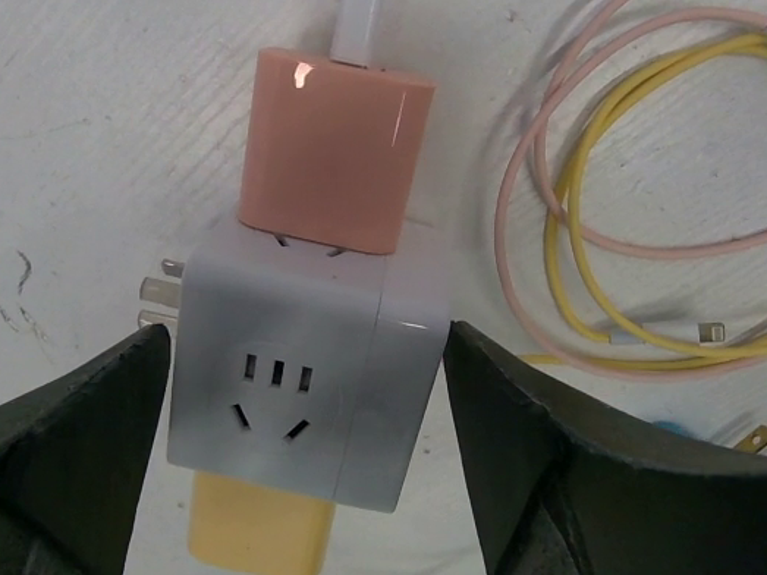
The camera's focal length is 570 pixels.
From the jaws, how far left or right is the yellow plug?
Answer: 0.5 inches left
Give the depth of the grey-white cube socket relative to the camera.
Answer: around 4.8 inches
